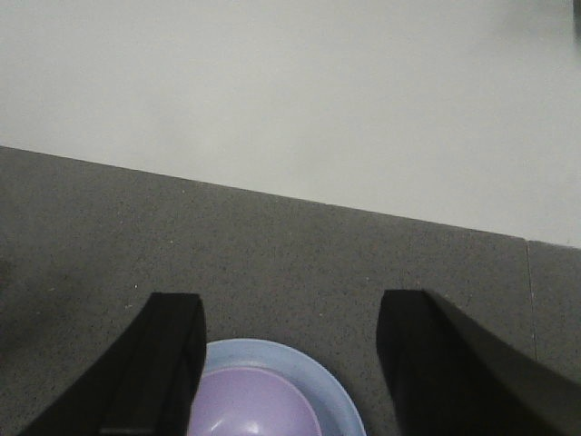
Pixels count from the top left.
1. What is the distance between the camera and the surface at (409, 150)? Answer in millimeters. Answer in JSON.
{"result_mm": 586}
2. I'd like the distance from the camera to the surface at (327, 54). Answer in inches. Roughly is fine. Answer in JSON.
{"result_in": 22}
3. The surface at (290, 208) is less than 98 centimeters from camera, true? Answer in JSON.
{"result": true}
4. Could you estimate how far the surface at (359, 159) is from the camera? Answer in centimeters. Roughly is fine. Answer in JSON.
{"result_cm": 62}
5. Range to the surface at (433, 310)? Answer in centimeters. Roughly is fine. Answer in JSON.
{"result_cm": 10}
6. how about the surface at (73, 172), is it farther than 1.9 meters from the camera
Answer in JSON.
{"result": false}
